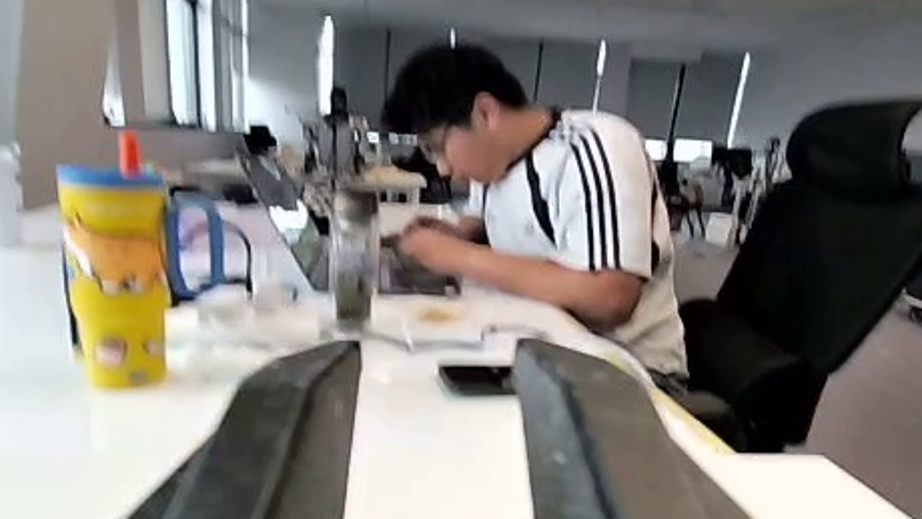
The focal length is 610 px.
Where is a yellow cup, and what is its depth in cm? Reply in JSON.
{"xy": [119, 217], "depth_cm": 52.8}
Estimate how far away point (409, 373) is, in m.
0.666
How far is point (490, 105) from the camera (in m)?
1.089
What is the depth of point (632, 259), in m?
0.964
